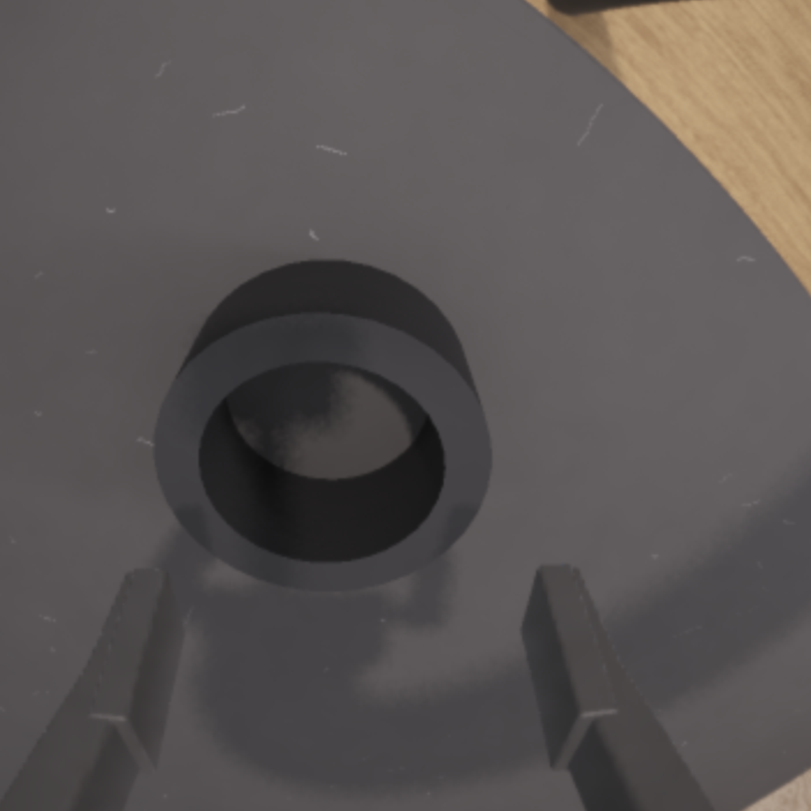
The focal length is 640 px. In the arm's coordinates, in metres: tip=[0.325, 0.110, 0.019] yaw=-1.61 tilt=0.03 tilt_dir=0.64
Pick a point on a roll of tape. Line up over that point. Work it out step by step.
Roll of tape: pixel (308, 511)
Going straight down, the gripper lands at: (356, 362)
Offset right in the picture ≈ -0.018 m
Offset up in the picture ≈ -0.051 m
Picture right, in the arm's axes = (cos(yaw), sin(yaw)) = (cos(-1.61), sin(-1.61)) = (-0.039, -0.999)
Picture up, in the arm's axes = (-sin(yaw), cos(yaw)) = (0.999, -0.039)
Move = offset right × picture right + offset up × picture up = -0.018 × (-0.039, -0.999) + (-0.051) × (0.999, -0.039) = (-0.050, 0.020) m
Goal = tip + move = (0.325, 0.110) + (-0.050, 0.020) = (0.275, 0.130) m
Length of the move = √((-0.050)² + 0.020²) = 0.054 m
Lined up to begin with (within 0.02 m)? 0.054 ≥ 0.02, so no
